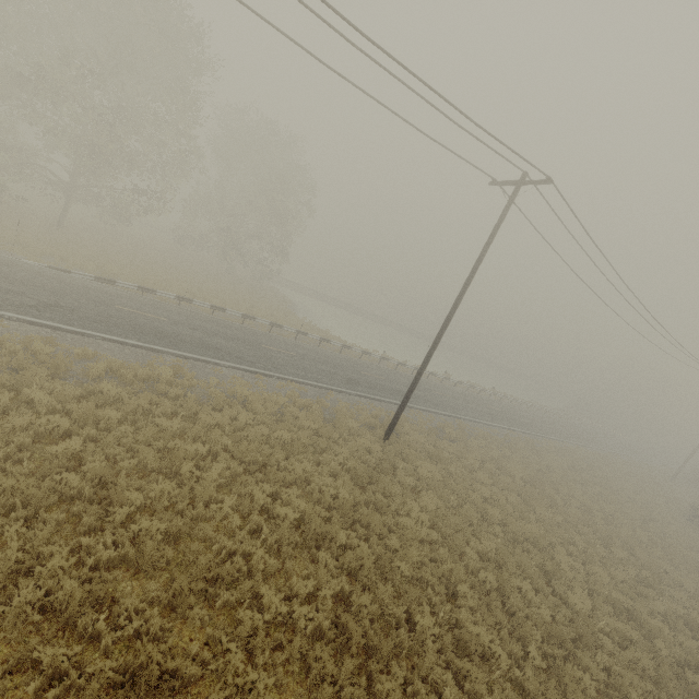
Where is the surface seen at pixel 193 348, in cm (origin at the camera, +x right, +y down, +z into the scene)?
(-713, -3, 1602)

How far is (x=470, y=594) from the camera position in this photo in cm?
878

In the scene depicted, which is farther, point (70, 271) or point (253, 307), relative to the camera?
point (253, 307)

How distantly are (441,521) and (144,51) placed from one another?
34.8 m

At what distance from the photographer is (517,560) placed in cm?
1124

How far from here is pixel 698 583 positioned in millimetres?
15148

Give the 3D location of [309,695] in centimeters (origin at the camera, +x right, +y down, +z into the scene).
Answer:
(-61, 525, 531)

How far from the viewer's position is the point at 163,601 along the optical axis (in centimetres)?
593

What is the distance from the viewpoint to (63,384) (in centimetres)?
998

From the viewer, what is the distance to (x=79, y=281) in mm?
17750

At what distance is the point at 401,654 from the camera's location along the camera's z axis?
7.09 metres

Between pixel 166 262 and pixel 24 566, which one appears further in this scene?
pixel 166 262

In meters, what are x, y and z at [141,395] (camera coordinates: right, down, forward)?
(-6.36, 1.42, 10.69)

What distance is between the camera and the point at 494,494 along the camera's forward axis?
602 inches

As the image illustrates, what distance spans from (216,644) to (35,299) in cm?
1457

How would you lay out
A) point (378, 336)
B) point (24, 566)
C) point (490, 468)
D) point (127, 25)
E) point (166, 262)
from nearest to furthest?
point (24, 566) < point (490, 468) < point (127, 25) < point (166, 262) < point (378, 336)

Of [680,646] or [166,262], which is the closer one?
[680,646]

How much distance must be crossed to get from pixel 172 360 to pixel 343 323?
33839 mm

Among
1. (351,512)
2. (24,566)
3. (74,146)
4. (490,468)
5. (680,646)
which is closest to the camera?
(24,566)

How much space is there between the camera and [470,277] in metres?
14.0
